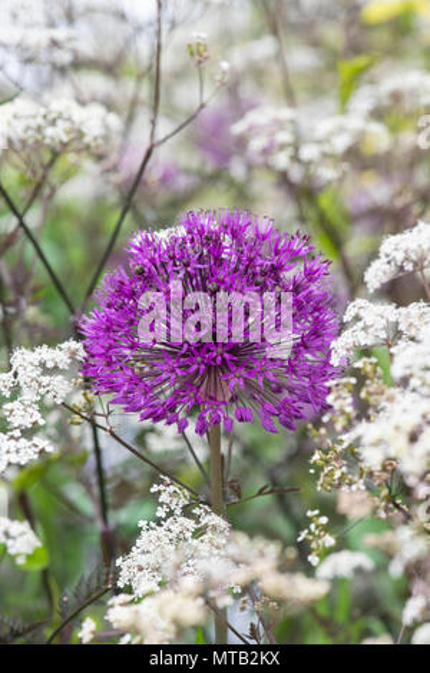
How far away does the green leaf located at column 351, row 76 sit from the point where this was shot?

~60.0 centimetres.

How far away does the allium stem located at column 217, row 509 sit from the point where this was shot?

~39.1 centimetres.

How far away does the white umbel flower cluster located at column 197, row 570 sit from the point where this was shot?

~36.1 centimetres.

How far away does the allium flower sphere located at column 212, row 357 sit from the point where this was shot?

~38.3 centimetres.

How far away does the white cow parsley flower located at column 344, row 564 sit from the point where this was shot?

~37.6 centimetres.

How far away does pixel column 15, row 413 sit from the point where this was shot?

~38.2 centimetres.

